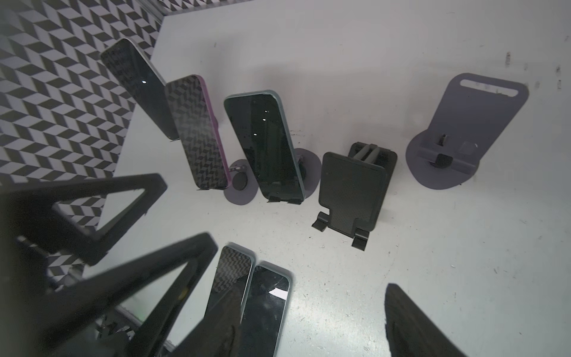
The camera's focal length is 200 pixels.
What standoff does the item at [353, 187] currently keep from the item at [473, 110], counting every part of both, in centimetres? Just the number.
1.2

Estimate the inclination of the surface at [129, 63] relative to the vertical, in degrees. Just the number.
31

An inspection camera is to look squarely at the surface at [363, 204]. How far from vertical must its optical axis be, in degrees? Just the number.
42

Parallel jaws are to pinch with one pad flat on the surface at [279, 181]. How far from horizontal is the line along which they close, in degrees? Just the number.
35

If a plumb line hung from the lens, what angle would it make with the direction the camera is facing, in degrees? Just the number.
30

